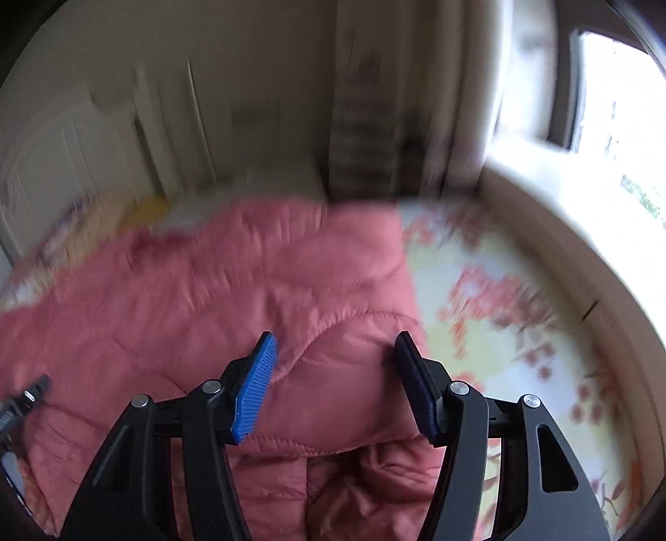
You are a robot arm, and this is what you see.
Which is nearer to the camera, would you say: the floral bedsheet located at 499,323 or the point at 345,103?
the floral bedsheet located at 499,323

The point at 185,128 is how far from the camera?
0.708 m

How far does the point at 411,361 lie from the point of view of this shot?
0.094 m

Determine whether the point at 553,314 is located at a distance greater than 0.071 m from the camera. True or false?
true

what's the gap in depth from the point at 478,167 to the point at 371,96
0.224 m

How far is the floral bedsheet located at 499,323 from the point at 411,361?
0.139 m

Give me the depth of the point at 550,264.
0.206 m

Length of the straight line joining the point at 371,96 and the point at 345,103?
0.074 m

